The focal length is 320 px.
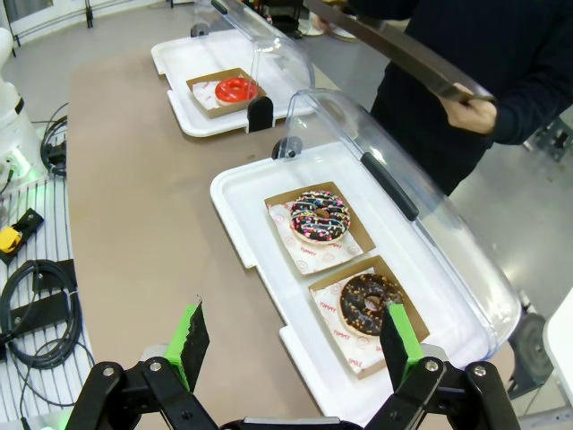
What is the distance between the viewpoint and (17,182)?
64.4 centimetres

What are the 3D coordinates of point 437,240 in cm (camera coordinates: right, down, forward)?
(15.3, 1.9, 30.5)

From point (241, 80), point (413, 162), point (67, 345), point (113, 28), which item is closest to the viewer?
point (413, 162)

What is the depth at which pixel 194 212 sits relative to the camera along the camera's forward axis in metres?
0.517

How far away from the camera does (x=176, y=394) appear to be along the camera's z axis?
0.079 metres

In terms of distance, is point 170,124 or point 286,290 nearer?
point 286,290

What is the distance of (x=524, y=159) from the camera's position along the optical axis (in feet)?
7.696

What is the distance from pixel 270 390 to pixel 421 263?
0.313 m

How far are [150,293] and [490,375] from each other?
0.443 meters

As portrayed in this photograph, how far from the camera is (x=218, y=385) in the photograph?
1.235 feet

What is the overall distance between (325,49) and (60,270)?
296.4 cm

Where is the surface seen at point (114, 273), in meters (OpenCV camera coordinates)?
(-0.263, 0.078, 0.440)

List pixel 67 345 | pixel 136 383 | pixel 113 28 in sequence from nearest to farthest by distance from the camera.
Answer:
pixel 136 383 < pixel 67 345 < pixel 113 28

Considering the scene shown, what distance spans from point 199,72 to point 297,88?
25.7 centimetres

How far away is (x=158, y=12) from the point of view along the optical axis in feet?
9.486

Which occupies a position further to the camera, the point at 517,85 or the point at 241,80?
the point at 241,80

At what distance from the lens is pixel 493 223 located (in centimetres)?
184.3

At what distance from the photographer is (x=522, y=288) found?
1589 mm

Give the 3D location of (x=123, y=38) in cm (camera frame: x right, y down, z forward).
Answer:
(-157.4, -175.7, 247.9)

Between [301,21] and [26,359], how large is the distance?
3440 millimetres

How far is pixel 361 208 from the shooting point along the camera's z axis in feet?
1.817

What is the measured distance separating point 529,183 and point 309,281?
2.651 m
